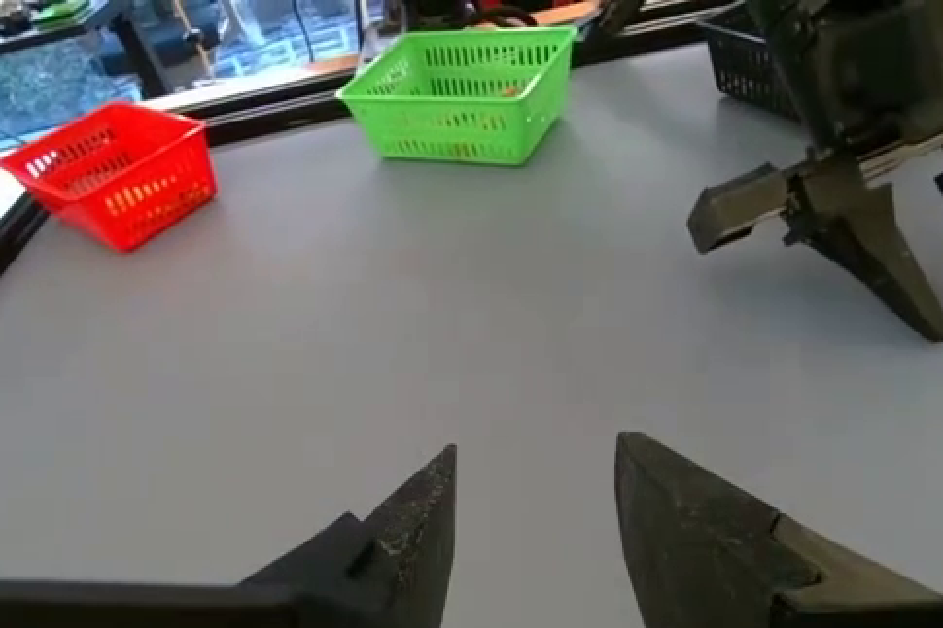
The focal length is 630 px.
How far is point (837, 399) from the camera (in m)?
0.262
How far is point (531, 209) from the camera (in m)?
0.408
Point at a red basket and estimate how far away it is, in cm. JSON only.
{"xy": [133, 197], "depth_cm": 45.3}
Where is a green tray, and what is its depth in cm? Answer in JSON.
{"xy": [455, 100], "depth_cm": 41.9}
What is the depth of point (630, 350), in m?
0.304
